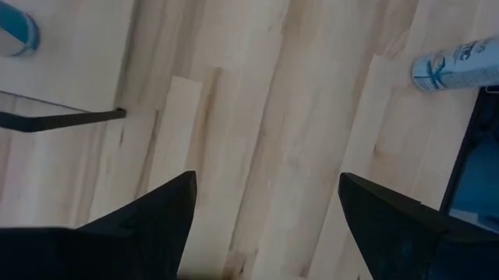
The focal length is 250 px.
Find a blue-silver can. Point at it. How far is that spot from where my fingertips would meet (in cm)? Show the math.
Where the fingertips would meet: at (274, 186), depth: about 11.0 cm
Blue-silver can: at (463, 66), depth: about 30.3 cm
Ahead = object depth - fingertip depth = 30.3 - 11.0 = 19.3 cm
Right of the fingertips: about 24.8 cm
Down from the fingertips: about -11.2 cm
Straight-line distance = sqrt(ahead^2 + right^2 + down^2) = sqrt(19.3^2 + 24.8^2 + (-11.2)^2) = 33.4 cm
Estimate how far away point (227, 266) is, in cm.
39.2
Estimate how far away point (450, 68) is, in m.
0.320
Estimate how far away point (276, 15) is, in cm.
35.0
